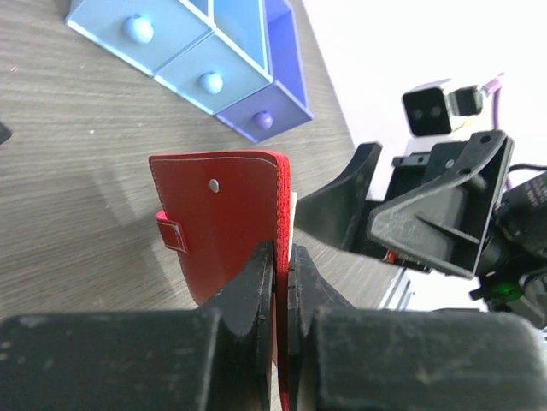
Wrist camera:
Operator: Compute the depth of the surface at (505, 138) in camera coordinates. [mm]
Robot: approx. 235 millimetres
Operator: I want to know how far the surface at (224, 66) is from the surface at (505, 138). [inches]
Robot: approx. 8.7 inches
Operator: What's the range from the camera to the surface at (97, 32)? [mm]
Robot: approx. 273 millimetres
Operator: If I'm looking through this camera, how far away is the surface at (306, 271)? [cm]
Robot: approx. 10.9 centimetres
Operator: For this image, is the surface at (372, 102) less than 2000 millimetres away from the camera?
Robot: yep
